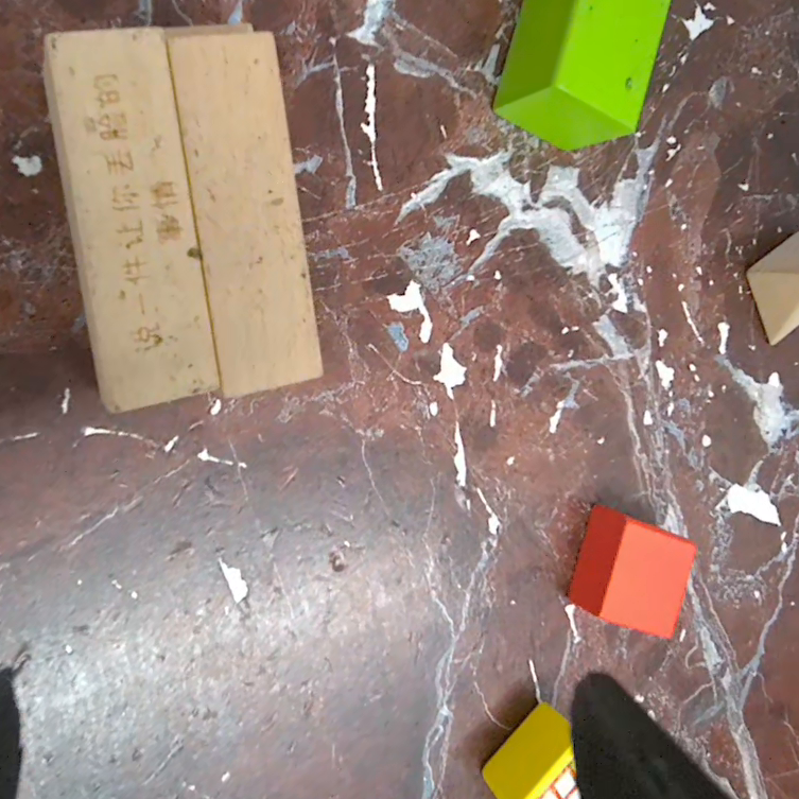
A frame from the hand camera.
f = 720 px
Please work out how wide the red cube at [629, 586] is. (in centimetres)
3.4

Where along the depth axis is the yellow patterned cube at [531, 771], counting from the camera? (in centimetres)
21.0

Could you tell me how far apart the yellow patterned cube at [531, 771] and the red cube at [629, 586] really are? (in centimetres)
5.9

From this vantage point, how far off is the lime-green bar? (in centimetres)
19.1

